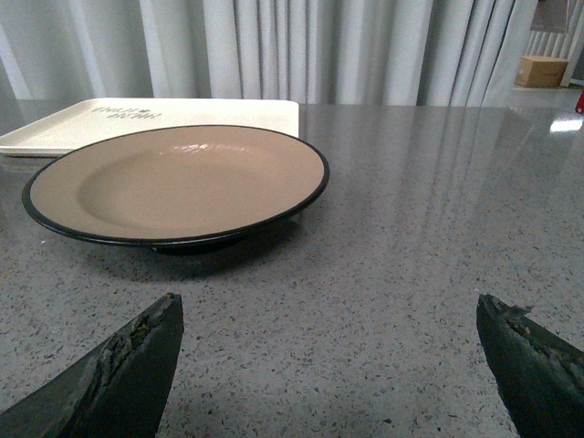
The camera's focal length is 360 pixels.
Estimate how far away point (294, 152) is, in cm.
33.2
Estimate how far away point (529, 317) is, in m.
0.218
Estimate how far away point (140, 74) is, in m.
0.716
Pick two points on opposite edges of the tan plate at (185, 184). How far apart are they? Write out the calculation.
True size ~ 20.9 cm
Edge pixels: (22, 196), (327, 177)
Apparent size = sqrt((327 - 22)**2 + (196 - 177)**2) = 306 px
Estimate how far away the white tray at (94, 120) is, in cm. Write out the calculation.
True size ~ 41.6 cm
Edge pixels: (10, 132), (298, 109)
Apparent size = sqrt((298 - 10)**2 + (132 - 109)**2) = 289 px
Depth = focal length * true size / apparent size = 360 * 41.6 / 289 = 51.8 cm
